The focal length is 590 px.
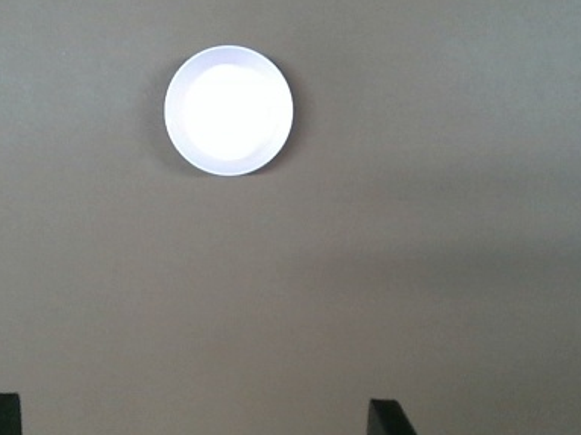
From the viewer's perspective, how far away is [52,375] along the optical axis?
2.007 ft

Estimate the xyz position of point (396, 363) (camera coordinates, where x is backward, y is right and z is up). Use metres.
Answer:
(-0.633, 0.110, -0.153)

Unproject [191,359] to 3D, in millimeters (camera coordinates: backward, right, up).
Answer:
(-619, -106, -151)

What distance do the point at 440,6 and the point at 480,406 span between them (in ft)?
1.358

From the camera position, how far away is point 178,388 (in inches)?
24.50

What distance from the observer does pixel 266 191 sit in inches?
23.61

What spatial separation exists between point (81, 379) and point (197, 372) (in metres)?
0.127

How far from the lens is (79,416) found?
0.620 meters

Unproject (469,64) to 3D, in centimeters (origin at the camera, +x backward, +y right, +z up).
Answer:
(-59.5, 17.4, 15.1)

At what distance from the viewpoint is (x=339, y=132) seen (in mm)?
596

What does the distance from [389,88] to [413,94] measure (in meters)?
0.025

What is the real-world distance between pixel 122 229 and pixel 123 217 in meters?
0.013

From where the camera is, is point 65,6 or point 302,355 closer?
point 65,6

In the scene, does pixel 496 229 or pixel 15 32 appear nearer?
pixel 15 32

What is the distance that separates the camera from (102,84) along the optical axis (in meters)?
0.573

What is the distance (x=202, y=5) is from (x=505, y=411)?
0.525m

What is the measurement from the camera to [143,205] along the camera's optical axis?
0.593 metres

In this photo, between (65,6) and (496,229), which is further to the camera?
(496,229)

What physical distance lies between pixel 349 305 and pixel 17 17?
0.446 metres

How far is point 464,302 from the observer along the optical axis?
0.628 meters

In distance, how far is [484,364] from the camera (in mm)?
639
